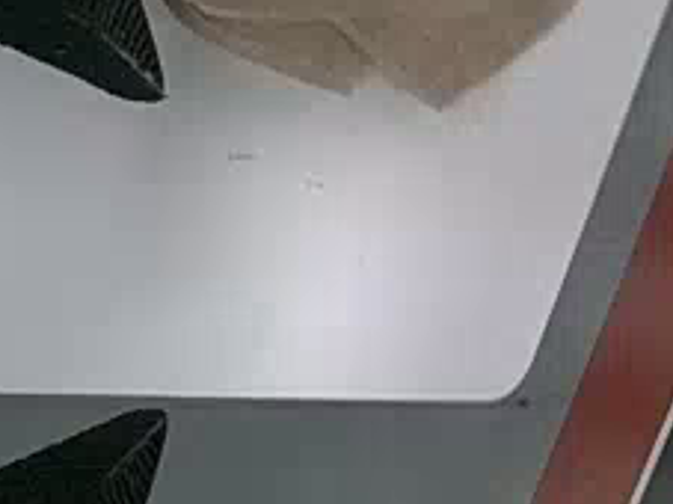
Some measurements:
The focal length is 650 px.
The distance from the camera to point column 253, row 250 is 0.37m.
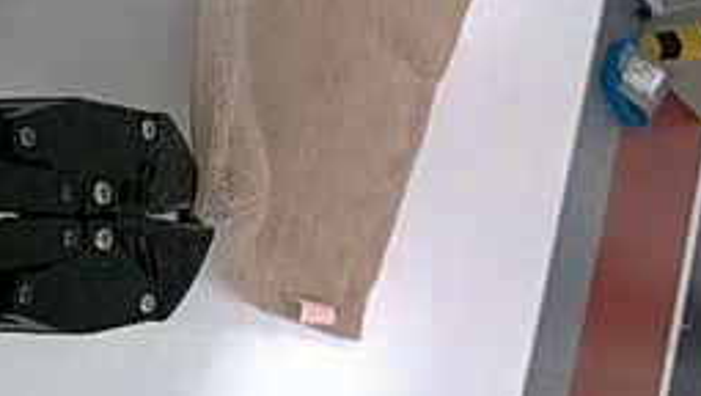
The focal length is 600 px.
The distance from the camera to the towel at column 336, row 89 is 0.42m.
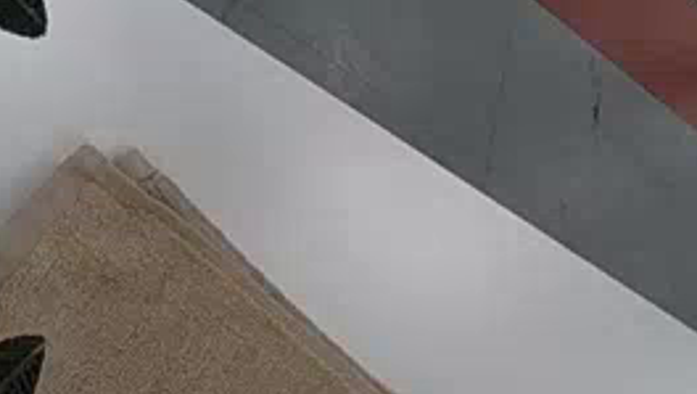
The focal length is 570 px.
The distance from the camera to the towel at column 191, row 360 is 0.26m.
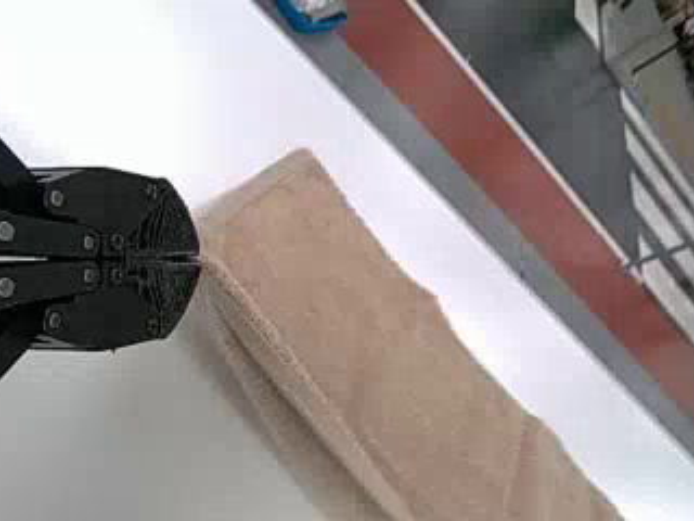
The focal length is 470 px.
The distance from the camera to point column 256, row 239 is 0.37m.
